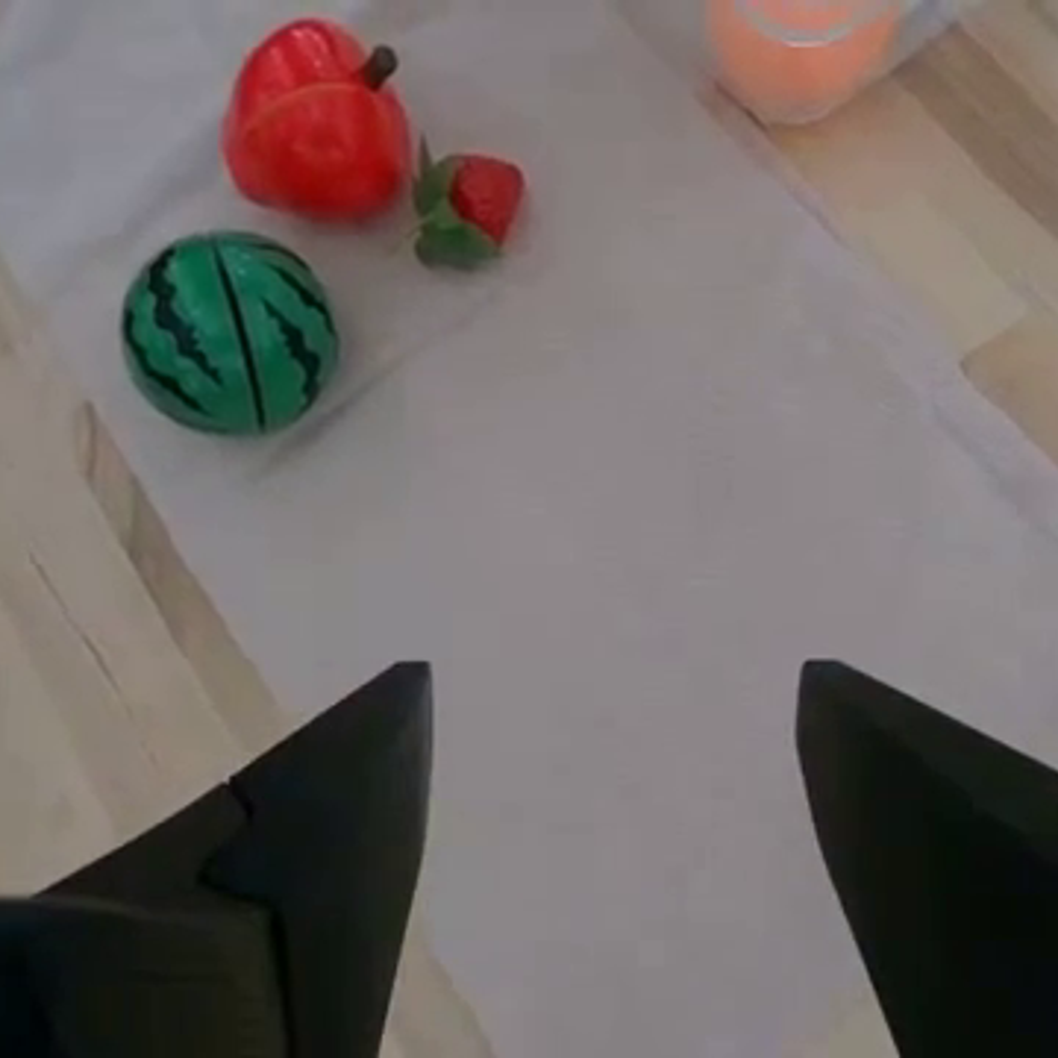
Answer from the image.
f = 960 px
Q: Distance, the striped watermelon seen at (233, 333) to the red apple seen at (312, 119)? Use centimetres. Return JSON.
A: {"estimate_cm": 7.2}
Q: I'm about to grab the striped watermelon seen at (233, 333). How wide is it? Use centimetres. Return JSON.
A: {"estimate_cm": 6.0}
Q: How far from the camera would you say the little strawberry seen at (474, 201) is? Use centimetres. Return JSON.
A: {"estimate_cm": 29.6}
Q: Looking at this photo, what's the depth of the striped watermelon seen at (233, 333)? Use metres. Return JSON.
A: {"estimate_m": 0.267}
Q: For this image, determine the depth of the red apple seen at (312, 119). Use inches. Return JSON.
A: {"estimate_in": 11.2}
